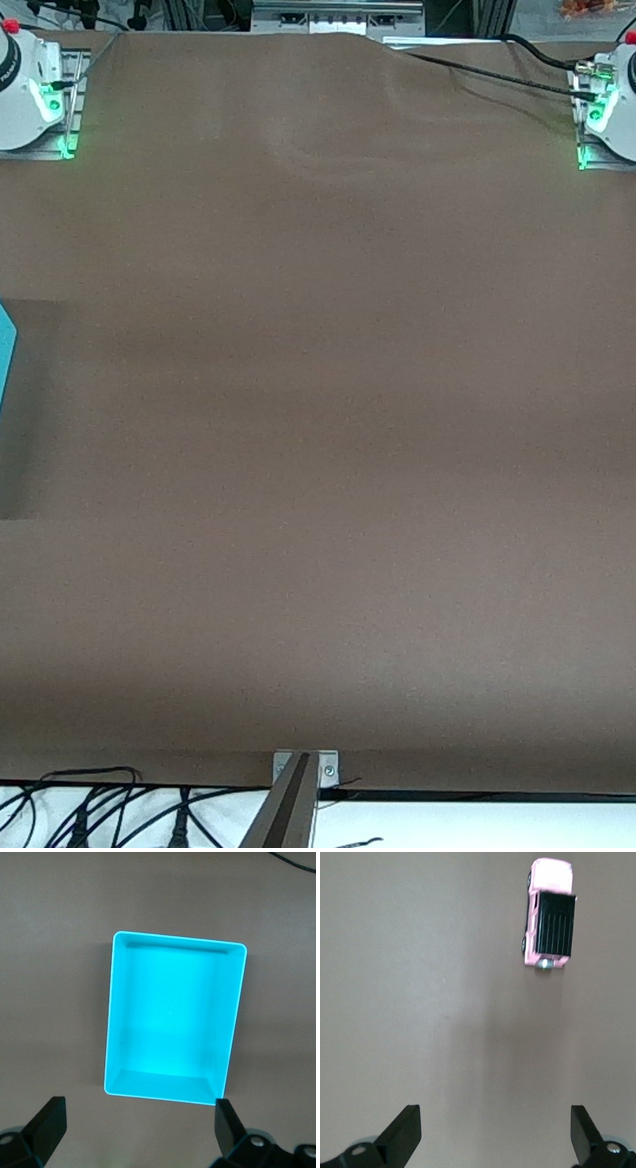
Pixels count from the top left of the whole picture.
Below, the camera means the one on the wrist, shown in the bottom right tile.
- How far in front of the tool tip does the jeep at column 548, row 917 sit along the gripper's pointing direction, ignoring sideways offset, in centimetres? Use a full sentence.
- The remaining forward travel before the fingers are even with the jeep at column 548, row 917 is 13.3 centimetres.
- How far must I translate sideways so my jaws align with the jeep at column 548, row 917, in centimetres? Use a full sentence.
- The lateral shift required before the jaws line up with the jeep at column 548, row 917 is 5.1 centimetres right.
